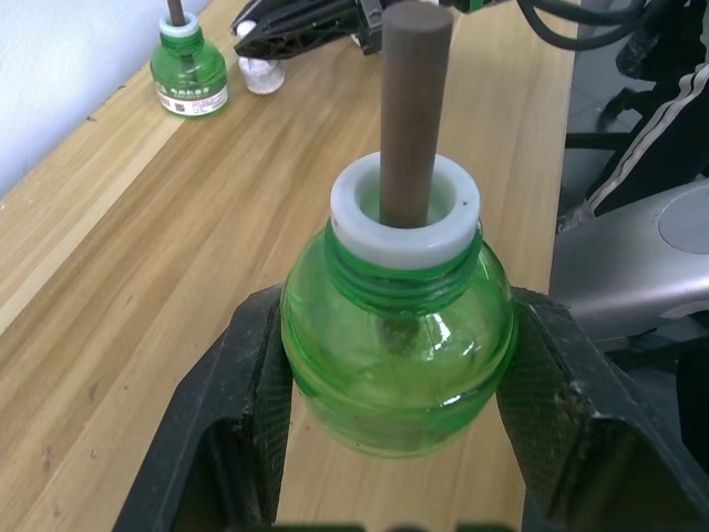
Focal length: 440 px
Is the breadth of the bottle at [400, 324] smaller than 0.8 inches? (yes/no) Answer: no
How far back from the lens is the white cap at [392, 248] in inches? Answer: 2.2
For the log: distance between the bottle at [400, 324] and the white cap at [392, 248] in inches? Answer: 0.6
